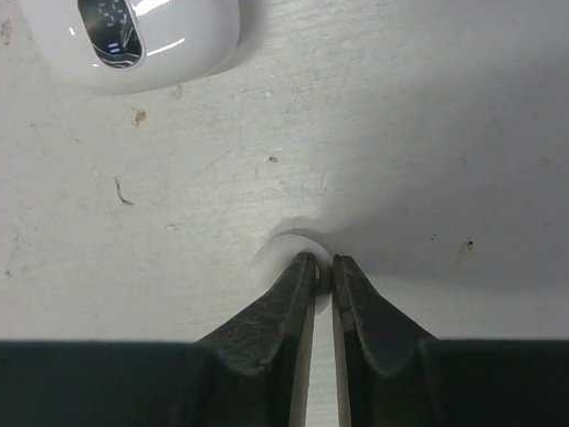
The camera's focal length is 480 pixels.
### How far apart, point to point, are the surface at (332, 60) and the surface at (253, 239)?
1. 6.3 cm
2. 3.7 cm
1

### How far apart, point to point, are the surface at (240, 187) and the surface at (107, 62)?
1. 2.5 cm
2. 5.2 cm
2

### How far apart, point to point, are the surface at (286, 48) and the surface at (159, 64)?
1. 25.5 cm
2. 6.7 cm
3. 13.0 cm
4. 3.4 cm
4

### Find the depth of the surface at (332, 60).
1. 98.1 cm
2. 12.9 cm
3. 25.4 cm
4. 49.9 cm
2

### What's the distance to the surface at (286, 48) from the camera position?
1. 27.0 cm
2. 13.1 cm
2

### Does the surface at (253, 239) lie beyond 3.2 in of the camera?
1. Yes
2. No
1

